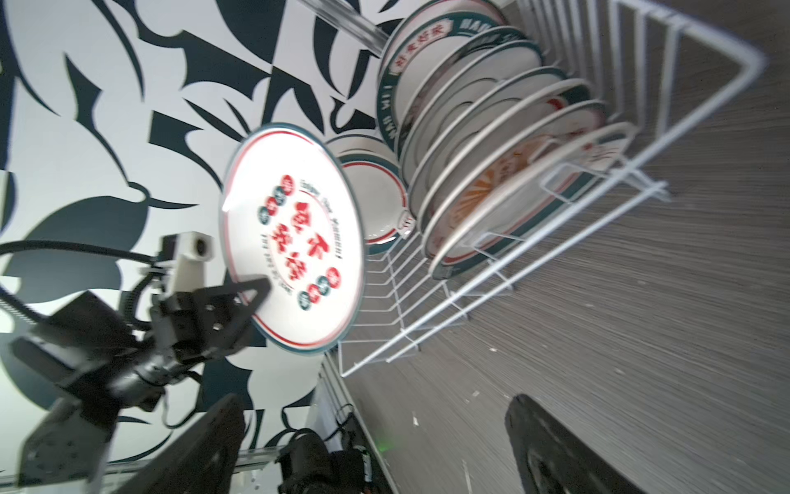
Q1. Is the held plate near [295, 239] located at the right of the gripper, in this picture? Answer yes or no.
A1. no

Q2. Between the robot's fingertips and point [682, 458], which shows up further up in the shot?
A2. the robot's fingertips

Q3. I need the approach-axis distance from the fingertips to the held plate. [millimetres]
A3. roughly 179 mm

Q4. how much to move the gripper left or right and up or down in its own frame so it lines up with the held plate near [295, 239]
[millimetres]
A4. 85 mm left, 23 mm down

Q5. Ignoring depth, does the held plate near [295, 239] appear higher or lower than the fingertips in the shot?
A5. higher

